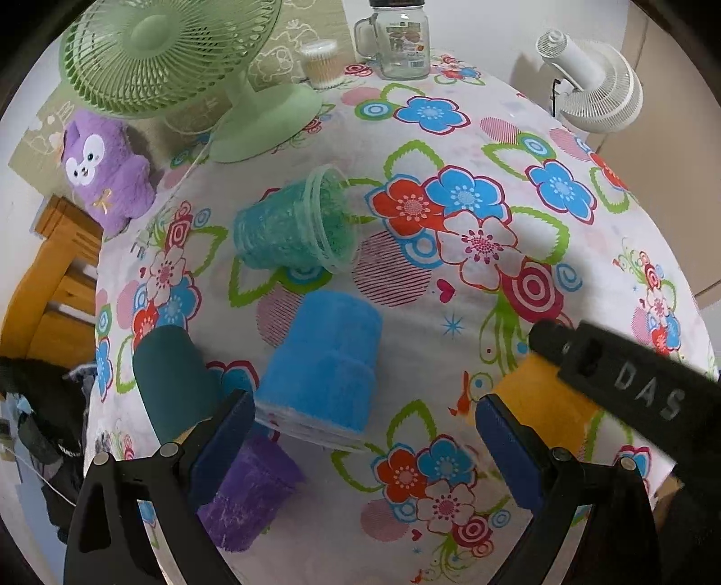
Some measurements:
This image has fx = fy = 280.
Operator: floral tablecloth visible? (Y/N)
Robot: Y
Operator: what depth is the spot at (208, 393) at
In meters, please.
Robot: 0.169 meters
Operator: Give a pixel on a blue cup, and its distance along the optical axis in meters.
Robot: (325, 360), 0.137 meters
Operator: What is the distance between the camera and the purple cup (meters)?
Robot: 0.126 meters
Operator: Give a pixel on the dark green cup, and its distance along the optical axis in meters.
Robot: (173, 383), 0.158 meters
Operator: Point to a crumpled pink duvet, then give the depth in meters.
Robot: No crumpled pink duvet in view
